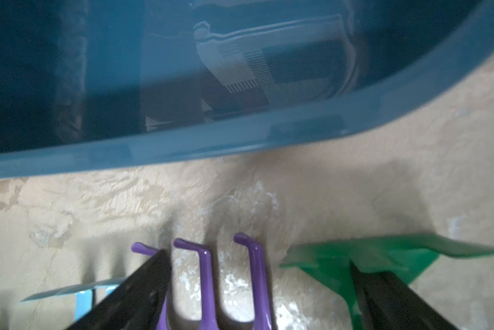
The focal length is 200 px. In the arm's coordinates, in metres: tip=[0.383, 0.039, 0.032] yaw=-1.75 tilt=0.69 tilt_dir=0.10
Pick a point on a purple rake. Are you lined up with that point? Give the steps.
Purple rake: at (206, 283)
Where the gripper would land, going straight down: (270, 256)
Error right in the picture ~ -0.038 m
Error up in the picture ~ -0.017 m
Picture right, in the arm's axes = (cos(yaw), sin(yaw)) = (cos(-1.75), sin(-1.75)) = (-0.178, -0.984)
Picture up, in the arm's axes = (-sin(yaw), cos(yaw)) = (0.984, -0.178)
Move = error right * picture right + error up * picture up = -0.038 * (-0.178, -0.984) + (-0.017) * (0.984, -0.178) = (-0.010, 0.040) m
Goal = tip + move = (0.383, 0.039) + (-0.010, 0.040) = (0.373, 0.079) m
Distance to move = sqrt((-0.010)**2 + 0.040**2) = 0.041 m
Lined up (within 0.02 m)? 0.041 >= 0.02, so no
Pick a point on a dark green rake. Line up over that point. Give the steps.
Dark green rake: at (364, 253)
Where the gripper would land, going straight down: (270, 256)
Error right in the picture ~ 0.047 m
Error up in the picture ~ 0.008 m
Picture right, in the arm's axes = (cos(yaw), sin(yaw)) = (cos(-1.75), sin(-1.75)) = (-0.178, -0.984)
Picture up, in the arm's axes = (-sin(yaw), cos(yaw)) = (0.984, -0.178)
Move = error right * picture right + error up * picture up = 0.047 * (-0.178, -0.984) + 0.008 * (0.984, -0.178) = (0.000, -0.048) m
Goal = tip + move = (0.383, 0.039) + (0.000, -0.048) = (0.383, -0.009) m
Distance to move = sqrt(0.000**2 + (-0.048)**2) = 0.048 m
Already lined up (within 0.02 m)? 0.048 >= 0.02, so no
